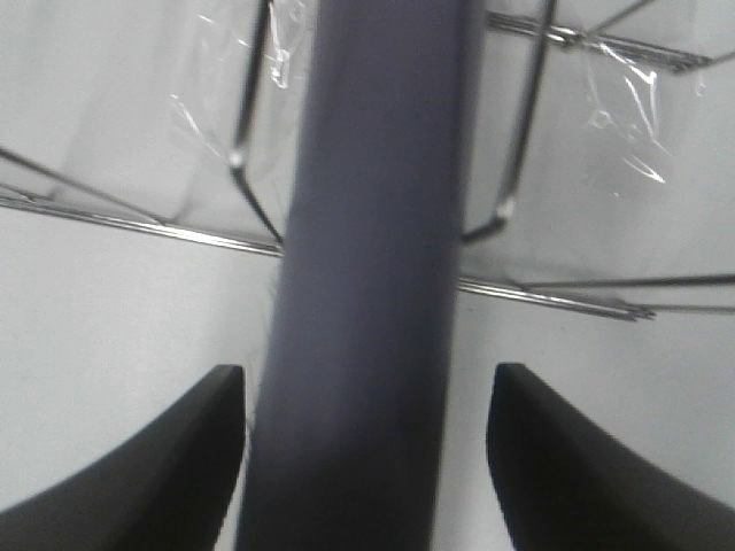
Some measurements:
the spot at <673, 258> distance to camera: 19.5 cm
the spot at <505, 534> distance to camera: 19.2 cm
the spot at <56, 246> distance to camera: 18.3 cm
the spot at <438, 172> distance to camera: 9.7 cm
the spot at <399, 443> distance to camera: 9.2 cm
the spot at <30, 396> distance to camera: 18.2 cm
